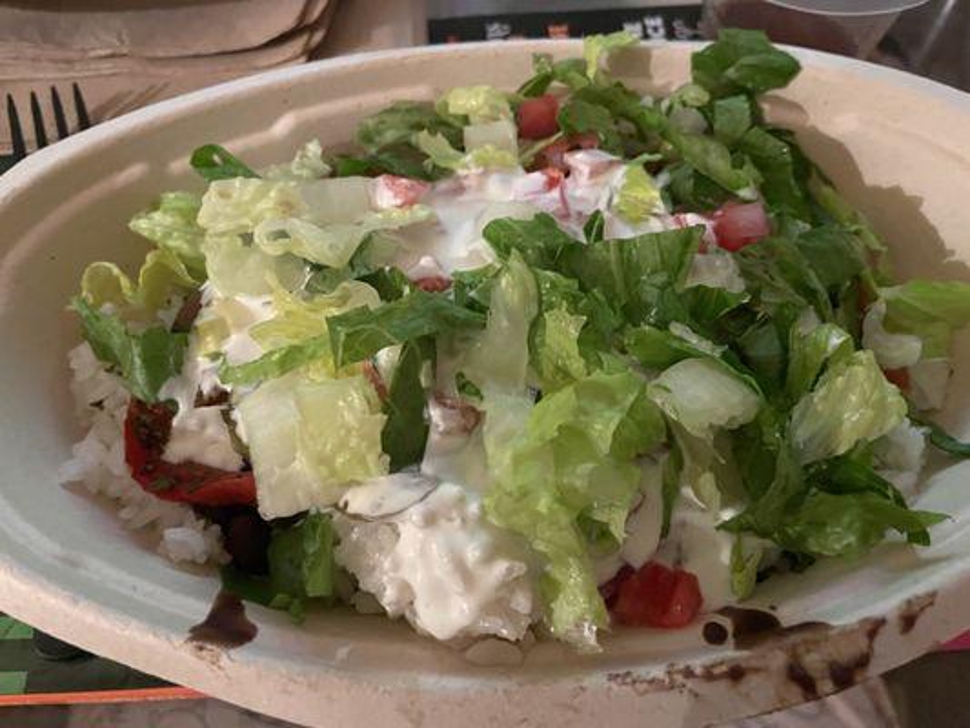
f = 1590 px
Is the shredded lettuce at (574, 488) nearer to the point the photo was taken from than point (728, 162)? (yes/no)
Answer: Yes.
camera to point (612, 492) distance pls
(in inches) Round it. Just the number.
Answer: 13
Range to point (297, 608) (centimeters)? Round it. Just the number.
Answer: 35
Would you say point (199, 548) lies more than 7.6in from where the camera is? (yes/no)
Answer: Yes.
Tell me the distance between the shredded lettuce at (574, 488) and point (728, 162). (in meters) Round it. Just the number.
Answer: 0.14
